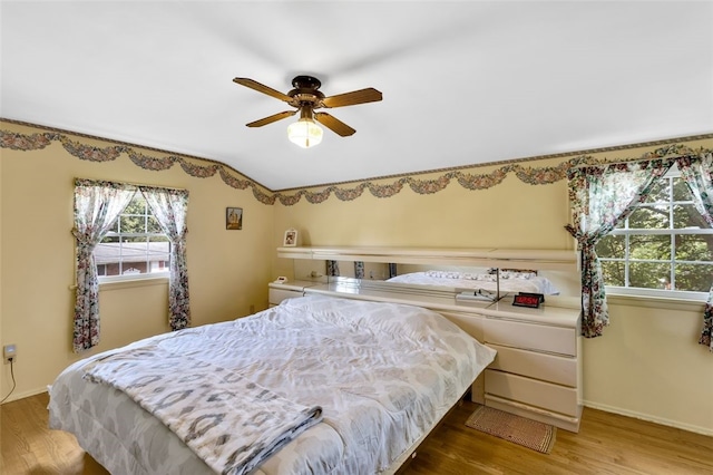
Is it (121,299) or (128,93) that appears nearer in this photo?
(128,93)

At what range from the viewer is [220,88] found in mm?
2396

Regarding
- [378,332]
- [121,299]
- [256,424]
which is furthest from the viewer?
[121,299]

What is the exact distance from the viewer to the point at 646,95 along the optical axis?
2053 mm

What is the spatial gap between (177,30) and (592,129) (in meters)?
2.80

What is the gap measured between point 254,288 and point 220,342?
2.27 meters

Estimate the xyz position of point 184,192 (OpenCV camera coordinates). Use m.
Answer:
(-2.00, -0.53, 3.90)

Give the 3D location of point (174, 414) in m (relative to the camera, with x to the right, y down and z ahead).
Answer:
(-0.80, 0.77, 1.46)

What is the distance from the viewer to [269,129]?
320 cm

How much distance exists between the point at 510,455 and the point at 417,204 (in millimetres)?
2342

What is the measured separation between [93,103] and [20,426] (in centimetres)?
249

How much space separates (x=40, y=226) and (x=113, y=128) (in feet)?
3.54

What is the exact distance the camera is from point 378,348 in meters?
2.44

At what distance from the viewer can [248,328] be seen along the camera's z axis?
2941 mm

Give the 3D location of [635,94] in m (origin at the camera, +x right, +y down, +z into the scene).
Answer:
(1.72, -0.88, 2.06)

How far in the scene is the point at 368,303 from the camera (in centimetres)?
320

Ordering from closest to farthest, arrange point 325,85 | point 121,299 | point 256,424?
1. point 256,424
2. point 325,85
3. point 121,299

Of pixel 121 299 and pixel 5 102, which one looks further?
pixel 121 299

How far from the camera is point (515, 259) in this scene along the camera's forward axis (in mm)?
2795

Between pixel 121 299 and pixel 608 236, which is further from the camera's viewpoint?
pixel 121 299

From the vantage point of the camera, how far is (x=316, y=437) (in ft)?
4.43

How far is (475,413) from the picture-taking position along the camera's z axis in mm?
2688

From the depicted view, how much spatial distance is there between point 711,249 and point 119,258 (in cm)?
527
